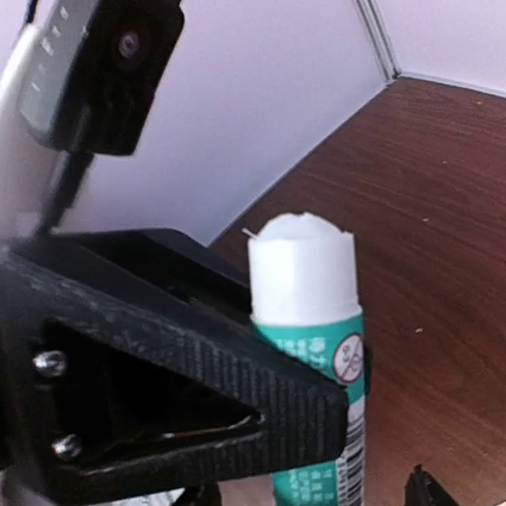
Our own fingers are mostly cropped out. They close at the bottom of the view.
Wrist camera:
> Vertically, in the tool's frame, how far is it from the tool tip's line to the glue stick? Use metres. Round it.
0.05 metres up
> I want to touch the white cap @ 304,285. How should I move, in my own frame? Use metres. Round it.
0.00 metres left, then 0.06 metres up, then 0.00 metres forward
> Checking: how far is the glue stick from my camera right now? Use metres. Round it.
0.07 metres
